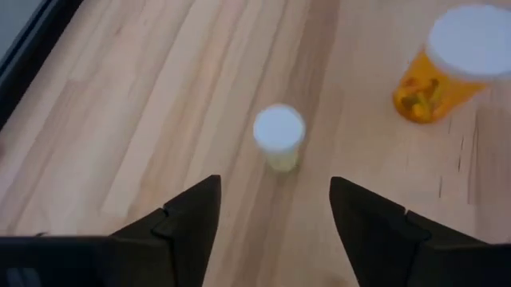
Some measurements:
1. What's the camera's distance to the white cap? No need to be exact.
14 cm
2. Edge to edge, how wide is the white cap? No need to be exact.
3 cm
